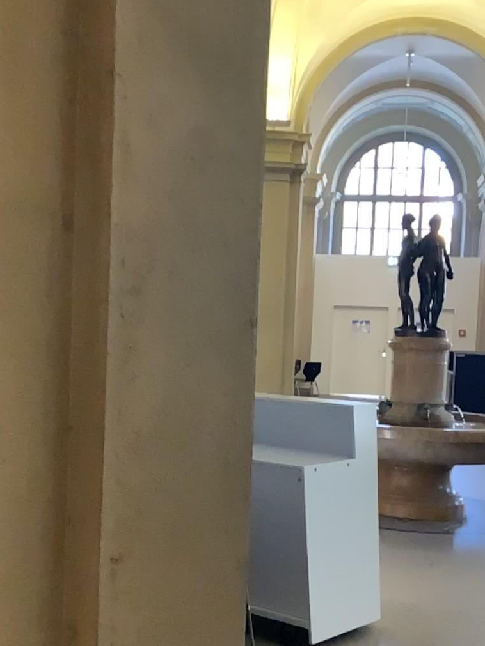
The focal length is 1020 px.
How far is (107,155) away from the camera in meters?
2.15

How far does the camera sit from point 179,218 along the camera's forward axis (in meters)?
2.31

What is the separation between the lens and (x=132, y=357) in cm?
219

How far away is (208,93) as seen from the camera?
2350mm

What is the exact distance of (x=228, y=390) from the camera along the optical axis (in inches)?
96.9

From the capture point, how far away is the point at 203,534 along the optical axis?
2414mm

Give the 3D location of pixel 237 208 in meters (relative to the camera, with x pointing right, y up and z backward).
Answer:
(-0.01, 0.27, -2.42)

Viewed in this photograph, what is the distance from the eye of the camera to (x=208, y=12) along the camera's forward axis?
7.66 ft

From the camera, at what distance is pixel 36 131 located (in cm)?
207

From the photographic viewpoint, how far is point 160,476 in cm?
227

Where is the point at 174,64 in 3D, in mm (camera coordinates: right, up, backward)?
(-149, 566, -2273)
